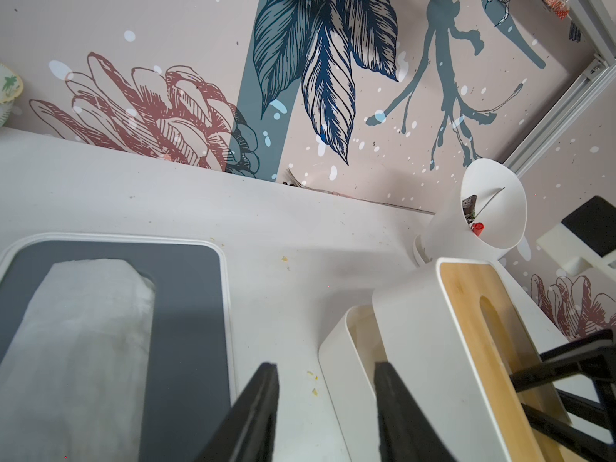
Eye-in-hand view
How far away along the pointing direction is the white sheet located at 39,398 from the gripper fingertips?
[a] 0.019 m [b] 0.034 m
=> b
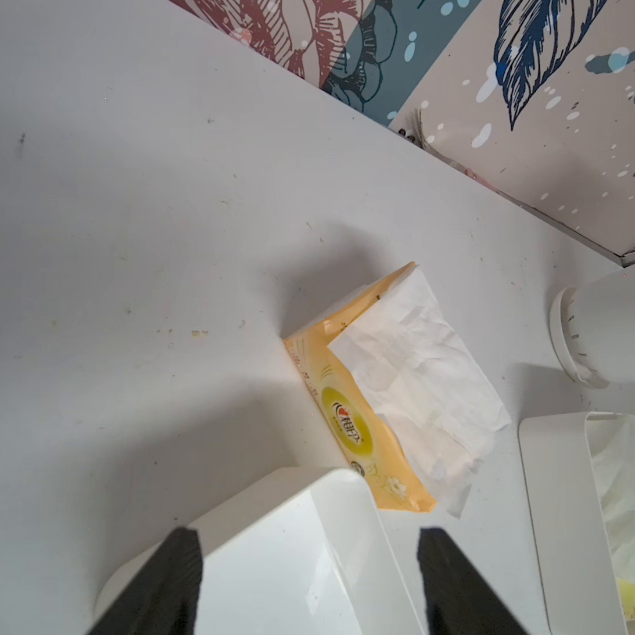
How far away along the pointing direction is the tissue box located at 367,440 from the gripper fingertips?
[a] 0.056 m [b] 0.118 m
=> b
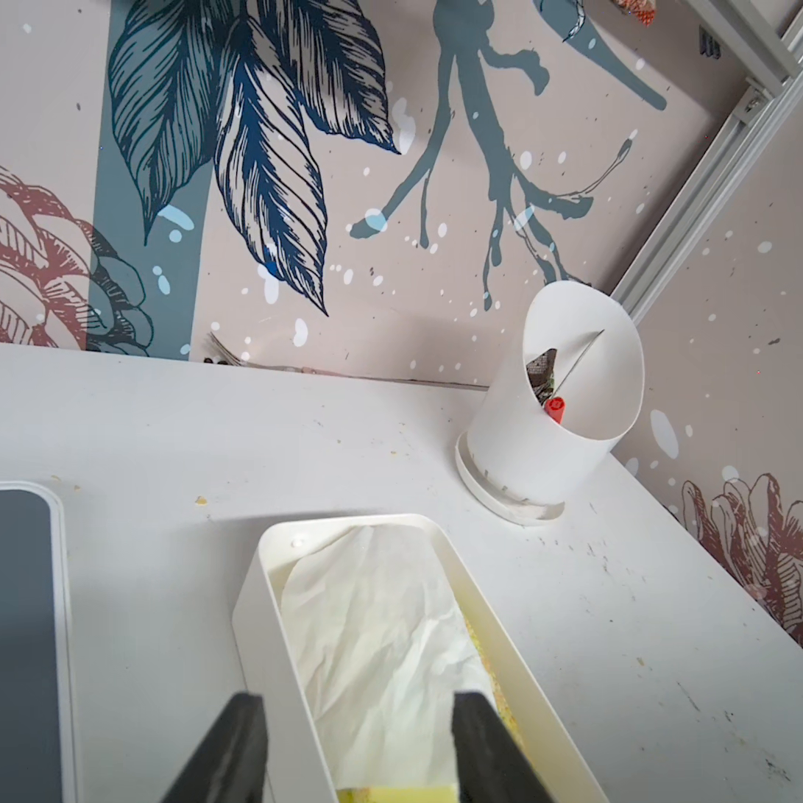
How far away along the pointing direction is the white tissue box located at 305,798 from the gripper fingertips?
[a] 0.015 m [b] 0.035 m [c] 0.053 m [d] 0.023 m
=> c
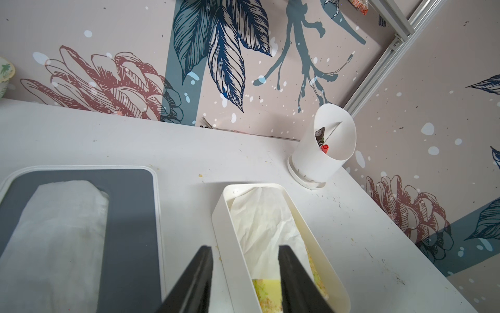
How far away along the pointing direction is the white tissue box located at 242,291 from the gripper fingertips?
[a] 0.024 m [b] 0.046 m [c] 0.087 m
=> b
